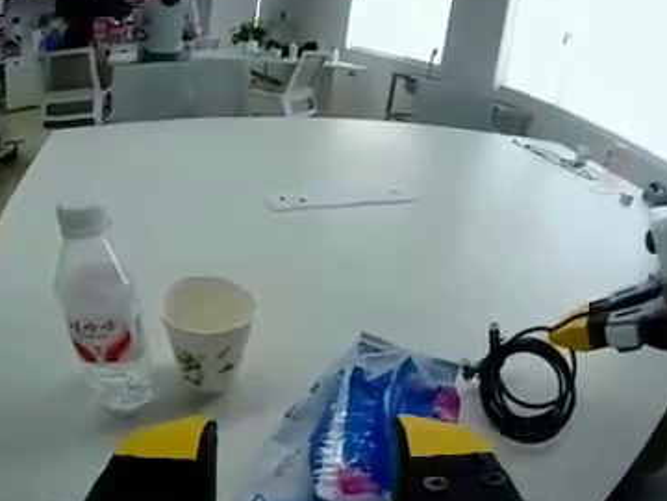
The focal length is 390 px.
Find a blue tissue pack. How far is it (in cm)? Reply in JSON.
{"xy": [352, 449], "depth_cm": 25.4}
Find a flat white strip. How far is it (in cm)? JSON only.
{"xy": [339, 201], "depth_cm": 66.4}
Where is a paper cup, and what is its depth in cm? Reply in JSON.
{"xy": [208, 333], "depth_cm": 25.8}
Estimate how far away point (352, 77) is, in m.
3.340
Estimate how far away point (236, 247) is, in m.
0.501
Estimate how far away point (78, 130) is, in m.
0.897
